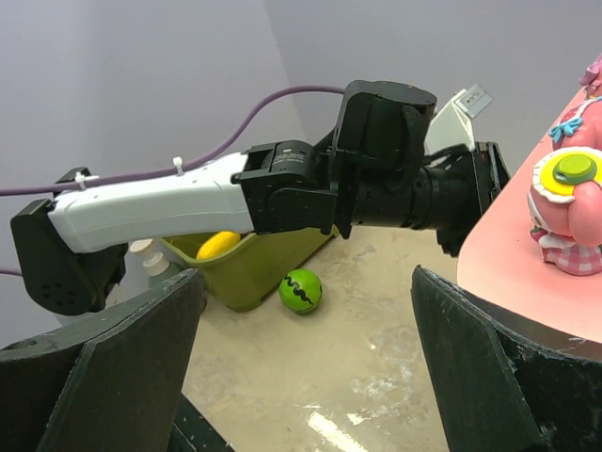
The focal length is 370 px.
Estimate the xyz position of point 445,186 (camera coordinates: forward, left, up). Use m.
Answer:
(0.319, -0.118, 0.039)

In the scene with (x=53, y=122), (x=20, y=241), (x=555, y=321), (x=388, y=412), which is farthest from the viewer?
(x=53, y=122)

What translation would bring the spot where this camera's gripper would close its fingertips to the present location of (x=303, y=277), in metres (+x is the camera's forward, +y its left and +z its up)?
(0.543, 0.008, -0.067)

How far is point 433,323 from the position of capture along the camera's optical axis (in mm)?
123

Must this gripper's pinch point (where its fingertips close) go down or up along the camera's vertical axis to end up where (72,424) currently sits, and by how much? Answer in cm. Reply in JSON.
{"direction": "down", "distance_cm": 1.8}

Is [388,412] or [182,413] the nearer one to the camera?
[388,412]

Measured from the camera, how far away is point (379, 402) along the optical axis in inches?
21.12

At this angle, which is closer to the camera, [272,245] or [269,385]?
[269,385]

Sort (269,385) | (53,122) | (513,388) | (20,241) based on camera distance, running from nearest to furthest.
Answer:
(513,388) < (20,241) < (269,385) < (53,122)

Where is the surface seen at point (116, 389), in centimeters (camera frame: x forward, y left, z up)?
(8.4, 4.4, -3.6)

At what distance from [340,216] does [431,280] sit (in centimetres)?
19.2

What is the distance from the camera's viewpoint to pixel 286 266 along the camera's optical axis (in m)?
0.78

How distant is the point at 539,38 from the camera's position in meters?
0.59

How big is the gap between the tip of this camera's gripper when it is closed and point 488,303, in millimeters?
69

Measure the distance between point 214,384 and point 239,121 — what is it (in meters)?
0.64

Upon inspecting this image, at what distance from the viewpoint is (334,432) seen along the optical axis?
521 mm

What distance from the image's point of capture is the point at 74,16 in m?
0.67

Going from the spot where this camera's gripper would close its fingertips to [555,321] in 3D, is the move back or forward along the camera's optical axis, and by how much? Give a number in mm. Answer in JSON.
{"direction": "forward", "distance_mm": 23}

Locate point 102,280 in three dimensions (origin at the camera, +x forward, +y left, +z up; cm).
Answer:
(37.4, 21.0, -4.9)

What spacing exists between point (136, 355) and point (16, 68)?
77.2 centimetres

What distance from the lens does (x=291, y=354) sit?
2.136 ft

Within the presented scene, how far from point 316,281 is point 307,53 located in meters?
0.59

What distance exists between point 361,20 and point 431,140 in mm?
542

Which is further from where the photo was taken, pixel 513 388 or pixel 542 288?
pixel 542 288

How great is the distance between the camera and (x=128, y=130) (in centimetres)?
77.6

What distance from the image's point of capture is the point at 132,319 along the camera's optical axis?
9.3 cm

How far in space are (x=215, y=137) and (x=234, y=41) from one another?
238 millimetres
